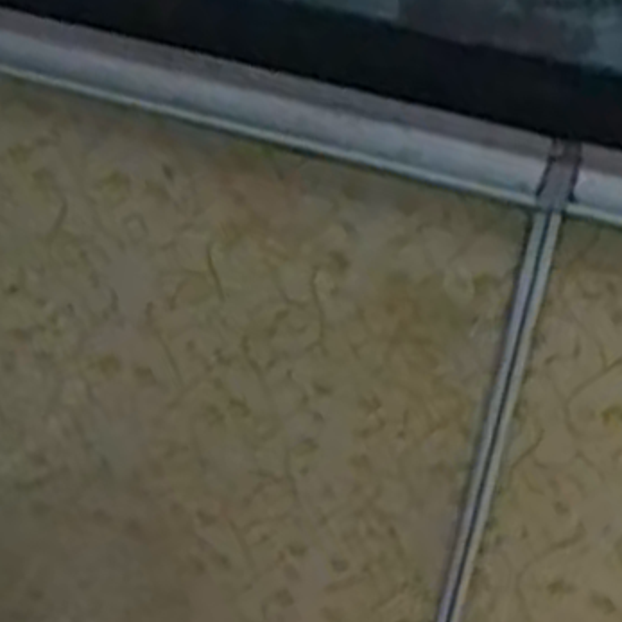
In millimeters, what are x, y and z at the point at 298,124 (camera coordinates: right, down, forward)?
(-6, -90, 627)

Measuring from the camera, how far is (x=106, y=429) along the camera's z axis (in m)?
0.780

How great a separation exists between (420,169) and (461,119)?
0.114 feet

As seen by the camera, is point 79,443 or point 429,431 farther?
point 79,443

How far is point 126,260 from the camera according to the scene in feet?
2.374

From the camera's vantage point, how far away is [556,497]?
683mm

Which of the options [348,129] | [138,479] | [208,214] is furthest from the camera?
[138,479]

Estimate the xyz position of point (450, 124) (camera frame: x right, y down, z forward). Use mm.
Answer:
(64, -85, 600)

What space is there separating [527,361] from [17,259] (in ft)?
0.988

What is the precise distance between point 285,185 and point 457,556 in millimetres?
234

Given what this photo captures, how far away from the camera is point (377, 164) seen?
62.6cm

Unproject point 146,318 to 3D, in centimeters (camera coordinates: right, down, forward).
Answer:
(-9.5, 0.4, 73.6)

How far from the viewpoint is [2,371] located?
2.573 ft

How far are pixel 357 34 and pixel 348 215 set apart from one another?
0.098 meters

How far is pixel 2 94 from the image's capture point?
2.339 ft

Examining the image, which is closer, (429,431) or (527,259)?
(527,259)

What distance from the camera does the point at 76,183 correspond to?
0.710m

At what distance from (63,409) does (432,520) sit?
0.775ft

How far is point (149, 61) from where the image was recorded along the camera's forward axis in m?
0.651

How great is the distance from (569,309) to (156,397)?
0.839 ft

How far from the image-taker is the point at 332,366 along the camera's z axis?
0.699 metres

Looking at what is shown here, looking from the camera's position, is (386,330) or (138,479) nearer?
(386,330)

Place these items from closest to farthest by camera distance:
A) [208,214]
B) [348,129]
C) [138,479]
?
[348,129]
[208,214]
[138,479]
